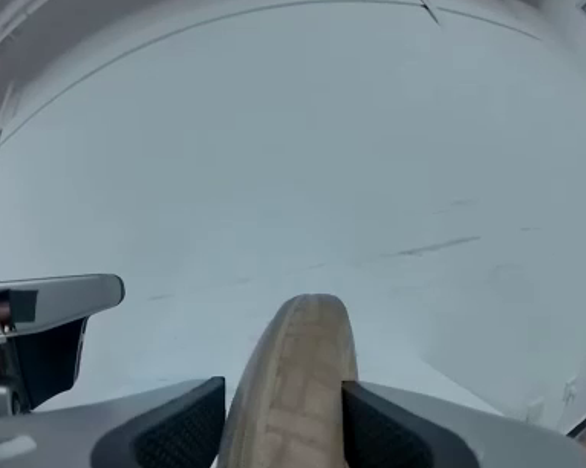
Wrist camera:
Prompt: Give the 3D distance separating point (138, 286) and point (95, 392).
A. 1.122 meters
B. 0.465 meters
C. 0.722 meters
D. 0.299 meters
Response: B

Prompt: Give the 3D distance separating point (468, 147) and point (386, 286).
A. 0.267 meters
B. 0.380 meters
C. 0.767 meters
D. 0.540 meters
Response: D

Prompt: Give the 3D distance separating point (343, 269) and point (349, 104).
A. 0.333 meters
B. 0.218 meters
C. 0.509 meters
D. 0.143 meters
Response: C

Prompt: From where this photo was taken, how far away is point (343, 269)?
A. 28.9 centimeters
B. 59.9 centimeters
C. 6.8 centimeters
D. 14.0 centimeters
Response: B

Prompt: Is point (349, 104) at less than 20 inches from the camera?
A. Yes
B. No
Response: B

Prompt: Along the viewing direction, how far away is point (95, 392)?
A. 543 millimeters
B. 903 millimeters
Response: A

